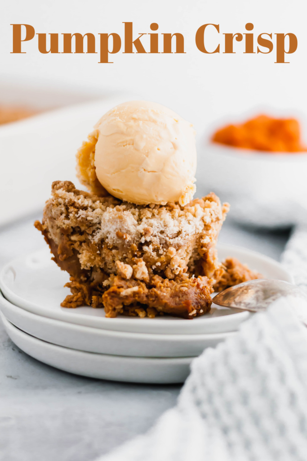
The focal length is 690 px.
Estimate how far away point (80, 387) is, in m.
0.29
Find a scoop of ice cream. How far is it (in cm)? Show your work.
Location: (146, 153)
Edge pixels: (103, 115), (192, 196)
Span in pixels = √((192 − 103)² + (196 − 115)²) = 120 px
Physical span ≈ 5.5 cm
Distance = focal length × physical span ÷ span in pixels = 690 × 5.5 ÷ 120 = 31.6 cm
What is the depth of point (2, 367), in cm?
30.5
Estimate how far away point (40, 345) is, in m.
0.30
